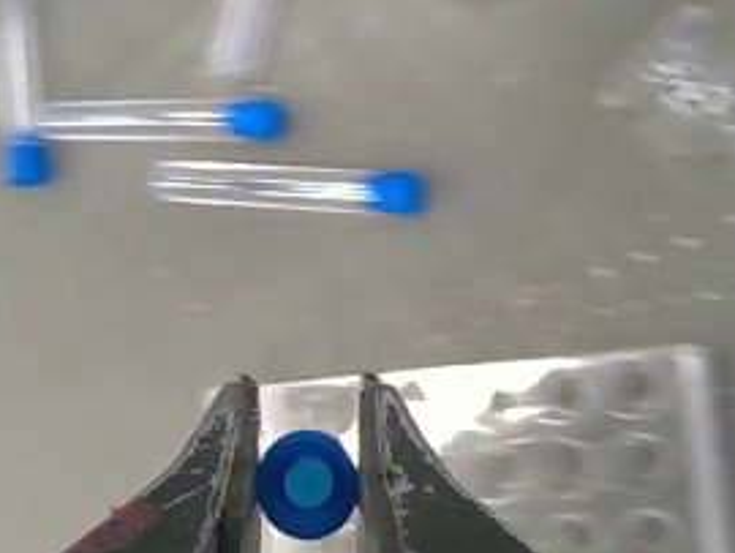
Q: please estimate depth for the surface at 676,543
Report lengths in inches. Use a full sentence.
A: The photo places the surface at 676,543 at a depth of 11.4 inches.
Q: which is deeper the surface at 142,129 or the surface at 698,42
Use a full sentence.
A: Of the surface at 142,129 and the surface at 698,42, the one farther from the camera is the surface at 142,129.
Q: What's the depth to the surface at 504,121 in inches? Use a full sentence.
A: Judging by eye, the surface at 504,121 is 12.4 inches from the camera.
